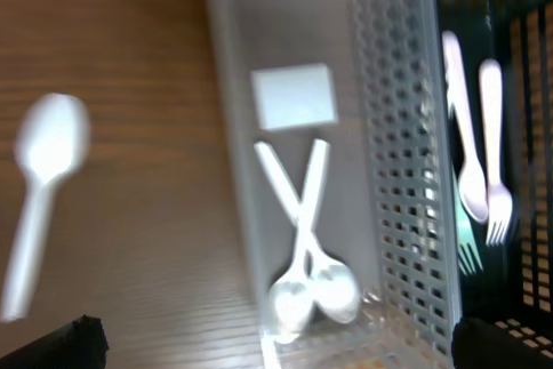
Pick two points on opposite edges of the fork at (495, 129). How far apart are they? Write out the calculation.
Actual size ≈ 15.7 cm
Edge pixels: (493, 60), (500, 243)
Size in pixels = √((500 − 493)² + (243 − 60)²) = 183 px
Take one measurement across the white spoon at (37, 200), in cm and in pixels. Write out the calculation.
Actual size ≈ 17.2 cm
Edge pixels: (8, 321), (64, 95)
Size in pixels = √((64 − 8)² + (321 − 95)²) = 233 px
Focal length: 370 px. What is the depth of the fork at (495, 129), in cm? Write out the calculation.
Depth = focal length × actual size / size in pixels = 370 × 15.7 / 183 = 31.7 cm
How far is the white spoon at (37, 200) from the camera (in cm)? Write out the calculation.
Depth = focal length × actual size / size in pixels = 370 × 17.2 / 233 = 27.3 cm
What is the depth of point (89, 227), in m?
0.278
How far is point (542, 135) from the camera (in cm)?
28.7
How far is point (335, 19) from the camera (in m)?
0.294
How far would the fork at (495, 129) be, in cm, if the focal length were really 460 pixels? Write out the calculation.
Depth = focal length × actual size / size in pixels = 460 × 15.7 / 183 = 39.5 cm
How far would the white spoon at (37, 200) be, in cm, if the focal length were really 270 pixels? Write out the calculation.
Depth = focal length × actual size / size in pixels = 270 × 17.2 / 233 = 19.9 cm
